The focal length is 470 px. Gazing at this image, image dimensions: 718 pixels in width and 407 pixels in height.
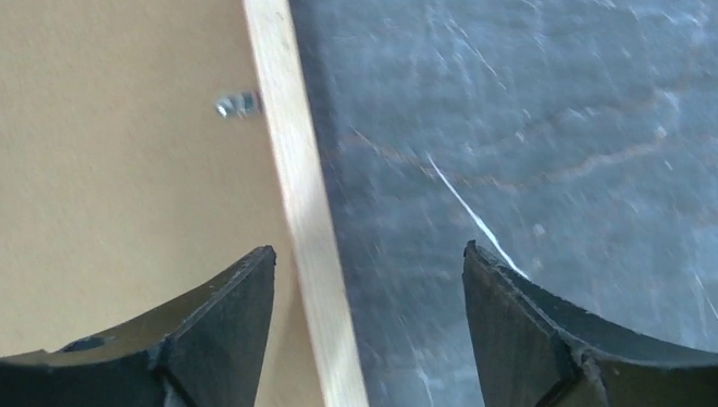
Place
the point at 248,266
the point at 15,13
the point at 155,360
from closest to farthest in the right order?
the point at 155,360 → the point at 248,266 → the point at 15,13

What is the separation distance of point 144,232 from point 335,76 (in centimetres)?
9.4

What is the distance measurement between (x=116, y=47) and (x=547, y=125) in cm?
17.3

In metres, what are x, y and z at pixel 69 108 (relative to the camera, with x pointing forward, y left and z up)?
(0.178, 0.108, 0.036)

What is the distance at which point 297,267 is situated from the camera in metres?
0.18

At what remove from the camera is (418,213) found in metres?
0.19

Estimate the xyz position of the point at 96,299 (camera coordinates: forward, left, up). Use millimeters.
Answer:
(176, 97, -36)

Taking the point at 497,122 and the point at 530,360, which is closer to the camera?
the point at 530,360

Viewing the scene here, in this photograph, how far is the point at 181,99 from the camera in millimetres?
181

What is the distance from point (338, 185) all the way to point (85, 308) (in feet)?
0.34

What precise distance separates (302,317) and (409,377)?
0.163ft

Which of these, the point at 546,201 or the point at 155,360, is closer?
the point at 155,360

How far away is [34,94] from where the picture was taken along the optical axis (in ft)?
0.58

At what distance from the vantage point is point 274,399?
0.18 metres

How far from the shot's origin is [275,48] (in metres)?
0.18

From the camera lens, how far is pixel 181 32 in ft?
0.60

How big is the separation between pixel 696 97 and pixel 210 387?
220mm

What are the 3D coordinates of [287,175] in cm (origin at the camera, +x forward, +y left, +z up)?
(17.8, 2.7, 1.0)

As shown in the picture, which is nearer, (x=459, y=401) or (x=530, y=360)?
(x=530, y=360)

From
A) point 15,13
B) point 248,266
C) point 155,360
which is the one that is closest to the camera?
point 155,360

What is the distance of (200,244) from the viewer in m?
0.18

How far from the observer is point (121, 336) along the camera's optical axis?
0.08 m
